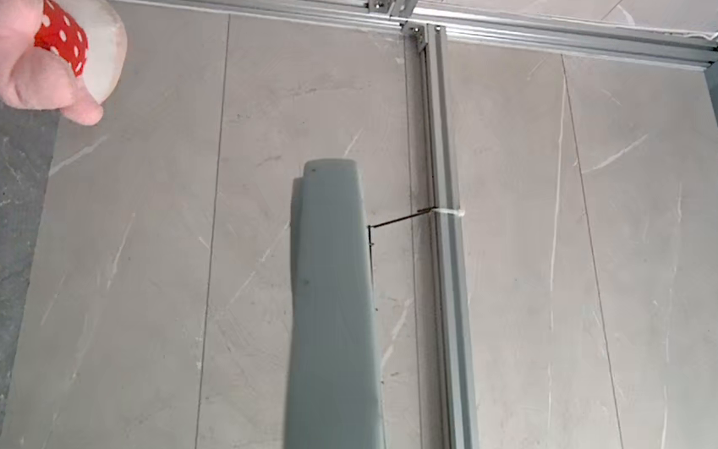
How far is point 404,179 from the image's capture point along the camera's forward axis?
2.488 ft

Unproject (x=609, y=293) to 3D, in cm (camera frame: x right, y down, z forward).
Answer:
(33.1, 8.3, 77.8)

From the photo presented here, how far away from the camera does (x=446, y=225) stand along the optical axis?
72.0cm

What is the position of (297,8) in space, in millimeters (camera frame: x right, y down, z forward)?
(-86, -283, 767)

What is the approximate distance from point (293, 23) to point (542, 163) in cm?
39.9

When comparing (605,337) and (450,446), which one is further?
(605,337)

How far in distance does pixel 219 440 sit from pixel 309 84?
1.402ft

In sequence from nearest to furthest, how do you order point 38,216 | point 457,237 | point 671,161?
1. point 38,216
2. point 457,237
3. point 671,161

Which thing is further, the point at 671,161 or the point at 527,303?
the point at 671,161

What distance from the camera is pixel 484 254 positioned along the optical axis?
0.75 meters

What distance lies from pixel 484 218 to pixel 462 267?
89mm

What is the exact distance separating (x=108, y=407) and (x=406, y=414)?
32.8 cm

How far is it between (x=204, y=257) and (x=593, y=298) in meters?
0.51

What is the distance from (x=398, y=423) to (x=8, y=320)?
0.42m

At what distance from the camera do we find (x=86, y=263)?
2.101ft

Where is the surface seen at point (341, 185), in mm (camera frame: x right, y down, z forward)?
(-3, -6, 92)

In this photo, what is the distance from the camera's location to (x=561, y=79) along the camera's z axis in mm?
857

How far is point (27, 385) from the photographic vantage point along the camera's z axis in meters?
0.60

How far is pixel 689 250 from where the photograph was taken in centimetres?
82.4

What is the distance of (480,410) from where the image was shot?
27.42 inches

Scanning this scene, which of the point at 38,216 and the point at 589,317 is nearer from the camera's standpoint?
the point at 38,216

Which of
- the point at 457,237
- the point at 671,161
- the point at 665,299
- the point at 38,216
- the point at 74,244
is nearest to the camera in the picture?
the point at 38,216

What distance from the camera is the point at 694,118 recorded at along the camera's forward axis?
89.3 centimetres
